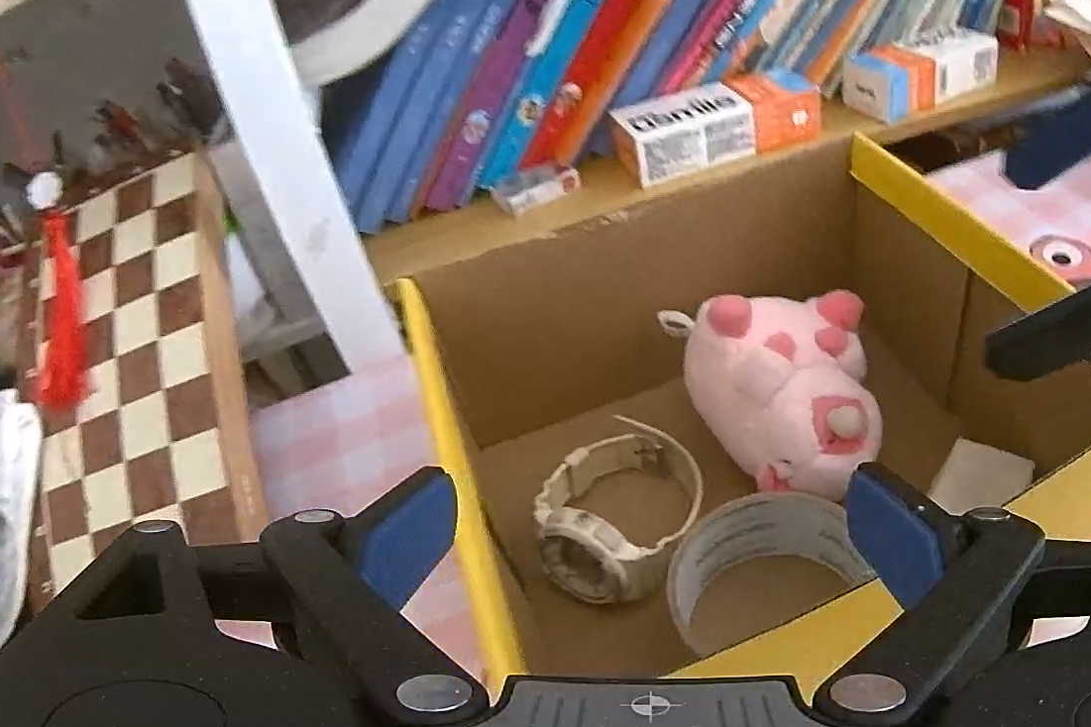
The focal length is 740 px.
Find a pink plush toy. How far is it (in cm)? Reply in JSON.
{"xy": [776, 371], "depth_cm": 30.8}
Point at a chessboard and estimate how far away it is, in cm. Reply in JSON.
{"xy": [159, 429], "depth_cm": 30.6}
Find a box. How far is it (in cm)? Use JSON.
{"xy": [539, 340], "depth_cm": 35.5}
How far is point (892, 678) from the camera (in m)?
0.06
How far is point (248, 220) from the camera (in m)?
0.44
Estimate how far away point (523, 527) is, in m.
0.34
